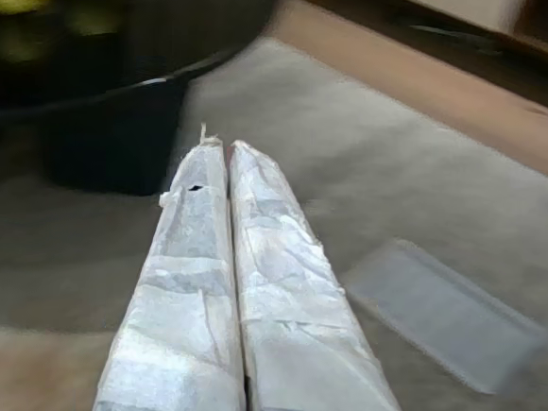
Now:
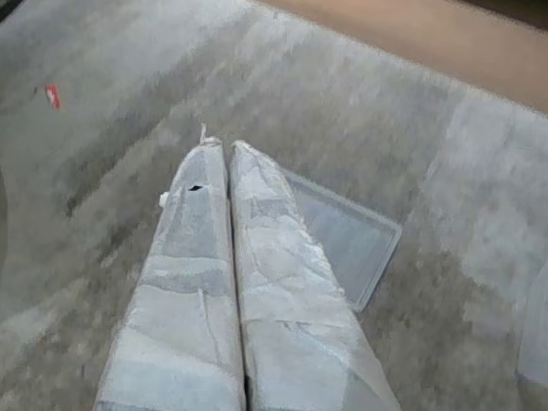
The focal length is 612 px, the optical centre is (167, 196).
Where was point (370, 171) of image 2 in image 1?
[516, 276]
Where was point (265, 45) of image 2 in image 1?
[423, 151]
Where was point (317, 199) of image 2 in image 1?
[458, 289]
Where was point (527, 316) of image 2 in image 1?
out of view
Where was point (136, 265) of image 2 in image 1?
hidden
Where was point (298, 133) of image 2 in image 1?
[446, 230]
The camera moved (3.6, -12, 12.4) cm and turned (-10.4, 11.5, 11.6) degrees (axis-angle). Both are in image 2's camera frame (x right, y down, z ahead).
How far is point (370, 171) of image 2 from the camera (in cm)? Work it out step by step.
Same point in image 1: (516, 276)
Lens distortion: small
Without the rotation = (516, 276) rotated by (10.4, -11.5, -11.6) degrees = (366, 109)
Parallax in y = 109 − 171 = -62 px
Pixels from centre = 109 − 196 = -87 px
Depth = (focal length × move down − pixels from centre × move ahead) ÷ parallax = (612 × (-12) − (-87) × 12.4) ÷ (-62) = (-7344 − (-1078.8)) ÷ (-62) = -6265.2 ÷ (-62) = 101.1 cm
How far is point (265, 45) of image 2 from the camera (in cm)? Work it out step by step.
Same point in image 1: (423, 151)
Lens distortion: small
Without the rotation = (423, 151) rotated by (10.4, -11.5, -11.6) degrees = (270, 5)
Parallax in y = 5 − 45 = -40 px
Pixels from centre = 5 − 196 = -191 px
Depth = (focal length × move down − pixels from centre × move ahead) ÷ parallax = (612 × (-12) − (-191) × 12.4) ÷ (-40) = (-7344 − (-2368.4)) ÷ (-40) = -4975.6 ÷ (-40) = 124.4 cm
